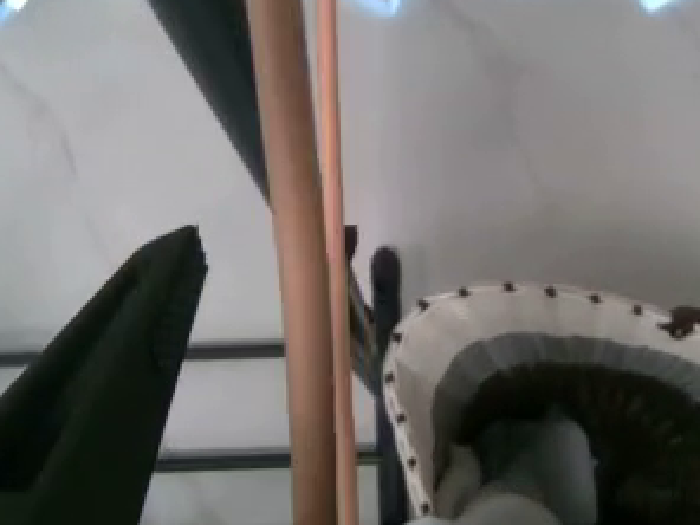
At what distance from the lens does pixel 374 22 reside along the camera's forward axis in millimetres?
1147

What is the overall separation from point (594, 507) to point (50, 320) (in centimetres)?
76.5

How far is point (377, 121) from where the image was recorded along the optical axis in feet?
3.65

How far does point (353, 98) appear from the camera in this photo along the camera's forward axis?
112.5 cm

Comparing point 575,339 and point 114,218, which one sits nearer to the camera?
point 575,339

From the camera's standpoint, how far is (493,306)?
64.0 centimetres

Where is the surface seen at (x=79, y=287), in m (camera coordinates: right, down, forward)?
(-0.368, 0.035, 1.099)

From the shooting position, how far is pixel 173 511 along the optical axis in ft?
3.33

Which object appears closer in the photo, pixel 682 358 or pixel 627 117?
pixel 682 358

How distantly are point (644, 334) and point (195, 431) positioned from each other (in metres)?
0.63

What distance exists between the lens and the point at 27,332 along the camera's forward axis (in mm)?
1090

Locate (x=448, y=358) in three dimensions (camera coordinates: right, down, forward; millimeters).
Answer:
(93, 90, 712)

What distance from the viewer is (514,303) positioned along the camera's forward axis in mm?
631

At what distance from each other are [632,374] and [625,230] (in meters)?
0.28

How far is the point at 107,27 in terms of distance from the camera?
1.18 meters

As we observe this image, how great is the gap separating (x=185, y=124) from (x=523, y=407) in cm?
62.2

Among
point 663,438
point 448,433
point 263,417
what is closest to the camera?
point 448,433

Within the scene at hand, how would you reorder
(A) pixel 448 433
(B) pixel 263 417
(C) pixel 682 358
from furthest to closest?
(B) pixel 263 417, (A) pixel 448 433, (C) pixel 682 358

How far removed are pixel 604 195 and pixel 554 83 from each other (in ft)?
0.60

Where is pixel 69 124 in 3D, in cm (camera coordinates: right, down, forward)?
(-39.9, -19.8, 115.2)

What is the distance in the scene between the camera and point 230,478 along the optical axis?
1.02 metres

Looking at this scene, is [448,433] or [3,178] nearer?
[448,433]

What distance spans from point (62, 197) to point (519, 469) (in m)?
0.73
